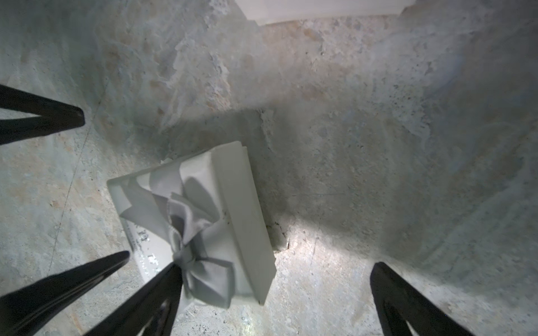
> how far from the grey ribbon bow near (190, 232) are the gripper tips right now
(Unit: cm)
4.6 centimeters.
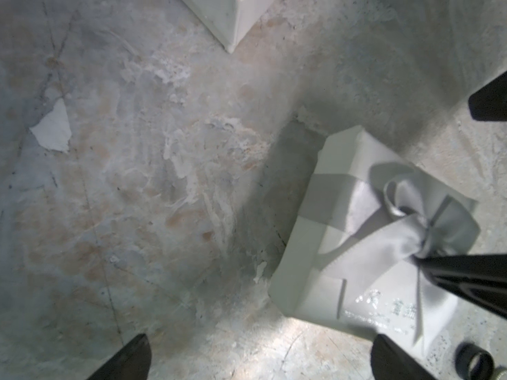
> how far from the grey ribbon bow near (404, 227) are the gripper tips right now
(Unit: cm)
7.6 centimeters.
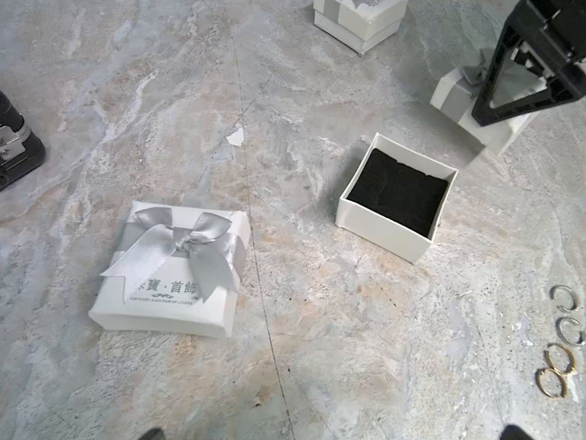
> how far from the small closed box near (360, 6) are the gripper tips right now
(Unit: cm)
37.8 centimeters.
